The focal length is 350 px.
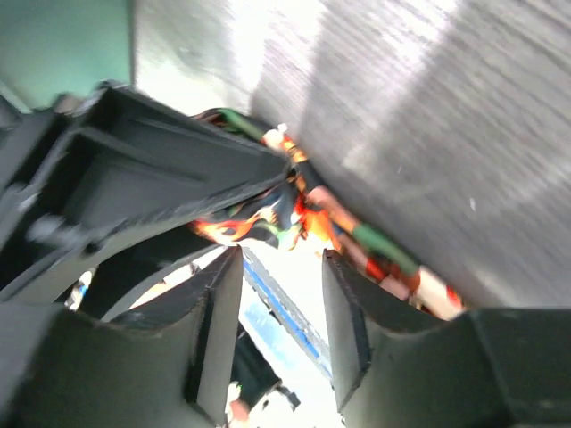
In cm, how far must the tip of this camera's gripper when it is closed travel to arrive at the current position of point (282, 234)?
2.0

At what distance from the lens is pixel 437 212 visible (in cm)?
10.1

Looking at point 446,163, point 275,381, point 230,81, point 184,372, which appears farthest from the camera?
point 275,381

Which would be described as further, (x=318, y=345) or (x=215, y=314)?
(x=318, y=345)

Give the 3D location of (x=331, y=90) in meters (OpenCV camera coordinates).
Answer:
(0.014, -0.038, 0.108)

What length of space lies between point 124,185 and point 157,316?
85mm

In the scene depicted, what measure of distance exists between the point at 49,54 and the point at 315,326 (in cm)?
25.8

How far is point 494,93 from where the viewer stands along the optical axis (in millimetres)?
69

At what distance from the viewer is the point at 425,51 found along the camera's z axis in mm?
76

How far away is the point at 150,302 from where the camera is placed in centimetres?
8.6

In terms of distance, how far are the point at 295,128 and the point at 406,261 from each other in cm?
6.5

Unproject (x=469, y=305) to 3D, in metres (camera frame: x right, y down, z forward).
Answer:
(0.059, 0.030, 0.113)

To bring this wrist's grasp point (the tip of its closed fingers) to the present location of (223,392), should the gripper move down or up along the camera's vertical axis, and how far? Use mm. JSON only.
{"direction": "down", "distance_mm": 38}

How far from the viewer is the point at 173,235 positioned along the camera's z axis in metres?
0.169

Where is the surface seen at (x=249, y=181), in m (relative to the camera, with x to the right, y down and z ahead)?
(-0.016, -0.013, 0.145)

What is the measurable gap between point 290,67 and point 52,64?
0.157 meters

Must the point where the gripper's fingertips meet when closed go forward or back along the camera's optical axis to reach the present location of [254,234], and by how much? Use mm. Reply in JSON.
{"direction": "forward", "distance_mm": 19}

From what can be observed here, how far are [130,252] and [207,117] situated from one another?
73mm

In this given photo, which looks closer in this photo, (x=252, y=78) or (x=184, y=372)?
(x=184, y=372)

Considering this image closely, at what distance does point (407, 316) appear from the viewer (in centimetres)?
7.6

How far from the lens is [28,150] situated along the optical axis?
128 millimetres

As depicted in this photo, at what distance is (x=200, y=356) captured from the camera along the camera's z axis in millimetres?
79

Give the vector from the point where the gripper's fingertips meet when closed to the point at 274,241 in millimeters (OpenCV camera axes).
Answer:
(-3, -4, 22)

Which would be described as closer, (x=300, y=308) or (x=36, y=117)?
(x=36, y=117)

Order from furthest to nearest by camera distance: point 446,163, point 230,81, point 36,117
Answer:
point 230,81 → point 36,117 → point 446,163

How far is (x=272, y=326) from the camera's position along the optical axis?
45.1cm

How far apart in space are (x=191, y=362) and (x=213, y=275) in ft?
0.118
